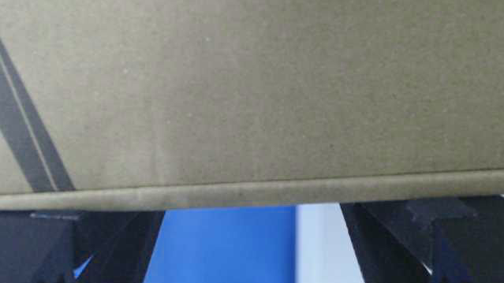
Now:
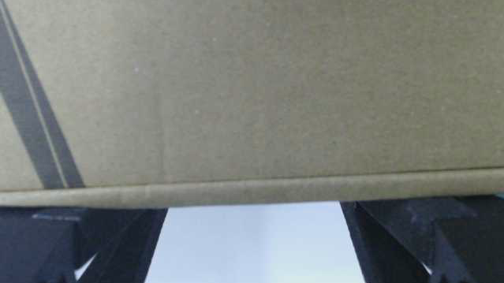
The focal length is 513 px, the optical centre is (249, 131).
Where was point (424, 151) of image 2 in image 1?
moved
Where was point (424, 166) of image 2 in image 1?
moved
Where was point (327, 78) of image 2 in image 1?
moved
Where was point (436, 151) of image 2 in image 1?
moved
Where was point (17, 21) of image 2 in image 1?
out of view
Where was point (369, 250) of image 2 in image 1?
on the gripper
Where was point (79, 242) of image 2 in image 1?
on the gripper
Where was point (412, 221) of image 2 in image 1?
on the gripper
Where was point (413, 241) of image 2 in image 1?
on the gripper
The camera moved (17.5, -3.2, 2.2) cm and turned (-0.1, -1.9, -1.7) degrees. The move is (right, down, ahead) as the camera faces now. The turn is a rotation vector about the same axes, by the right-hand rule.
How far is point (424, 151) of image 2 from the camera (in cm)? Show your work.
Same point in image 1: it moved, so can't triangulate
Depth by eye ≈ 9.3 cm
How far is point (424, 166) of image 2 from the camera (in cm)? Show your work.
Same point in image 1: it moved, so can't triangulate
Depth by eye ≈ 9.4 cm
